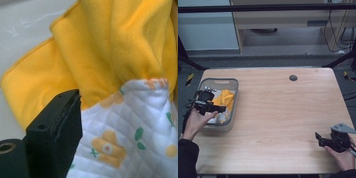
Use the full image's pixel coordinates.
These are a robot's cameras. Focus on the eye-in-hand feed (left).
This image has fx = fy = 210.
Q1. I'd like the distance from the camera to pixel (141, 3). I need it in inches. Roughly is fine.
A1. 5 inches

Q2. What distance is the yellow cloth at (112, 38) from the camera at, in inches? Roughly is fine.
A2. 5 inches

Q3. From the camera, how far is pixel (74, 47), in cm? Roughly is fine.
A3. 17 centimetres

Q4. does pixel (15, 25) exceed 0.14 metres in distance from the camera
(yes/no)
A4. yes

